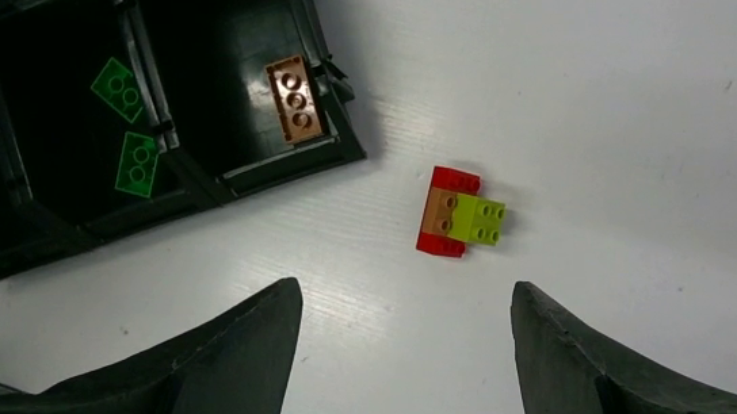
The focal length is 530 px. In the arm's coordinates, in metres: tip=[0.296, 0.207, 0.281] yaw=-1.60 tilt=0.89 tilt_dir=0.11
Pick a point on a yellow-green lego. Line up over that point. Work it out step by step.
Yellow-green lego: at (476, 219)
Going straight down, the gripper lands at: (475, 251)
Error right in the picture ≈ 0.004 m
Error up in the picture ≈ 0.024 m
Picture right, in the arm's axes = (cos(yaw), sin(yaw)) = (cos(-1.60), sin(-1.60)) = (-0.029, -1.000)
Picture up, in the arm's axes = (-sin(yaw), cos(yaw)) = (1.000, -0.029)
Move = error right × picture right + error up × picture up = 0.004 × (-0.029, -1.000) + 0.024 × (1.000, -0.029) = (0.024, -0.005) m
Target = tip + move = (0.296, 0.207) + (0.024, -0.005) = (0.320, 0.202) m
Distance to move = √(0.024² + (-0.005)²) = 0.025 m
Lined up to begin with (within 0.02 m)? 0.025 ≥ 0.02, so no
